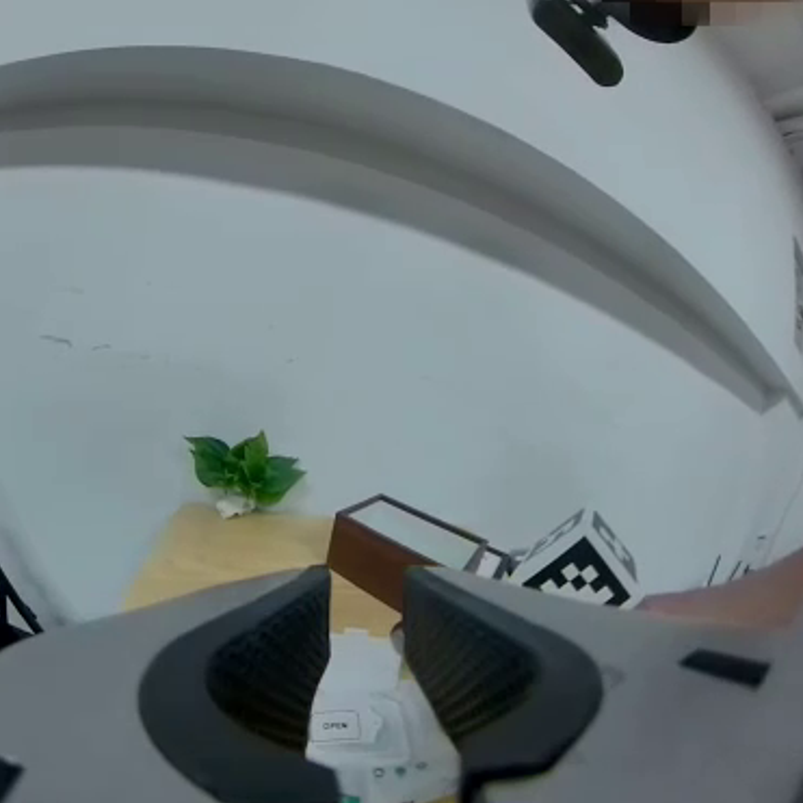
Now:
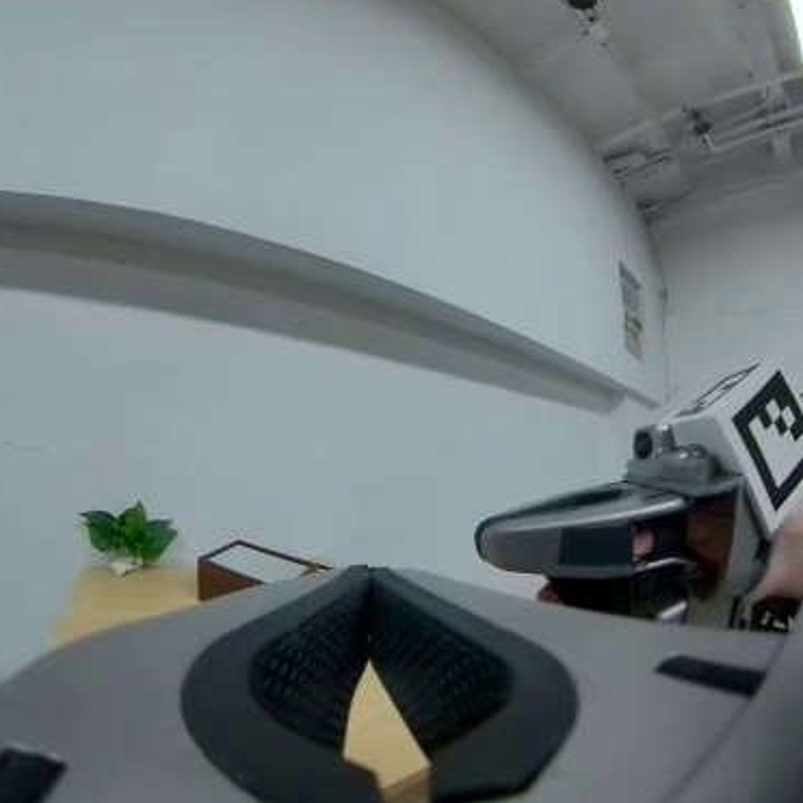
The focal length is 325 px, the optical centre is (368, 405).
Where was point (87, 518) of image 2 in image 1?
[195, 444]
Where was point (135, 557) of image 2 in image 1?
[247, 498]
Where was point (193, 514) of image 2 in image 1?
[322, 455]
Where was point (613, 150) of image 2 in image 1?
[784, 109]
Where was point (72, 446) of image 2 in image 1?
[185, 355]
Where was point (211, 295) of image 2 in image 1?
[373, 185]
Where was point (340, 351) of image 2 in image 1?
[521, 276]
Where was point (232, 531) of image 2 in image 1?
[372, 484]
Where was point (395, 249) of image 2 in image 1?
[601, 157]
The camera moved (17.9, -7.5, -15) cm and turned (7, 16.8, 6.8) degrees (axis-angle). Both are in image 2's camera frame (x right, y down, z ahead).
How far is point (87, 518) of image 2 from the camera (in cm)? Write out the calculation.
In image 1: (195, 444)
Lens distortion: too large to triangulate
Depth by eye ≈ 57.9 cm
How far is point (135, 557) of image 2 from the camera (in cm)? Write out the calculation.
In image 1: (247, 498)
Lens distortion: too large to triangulate
Depth by eye ≈ 60.7 cm
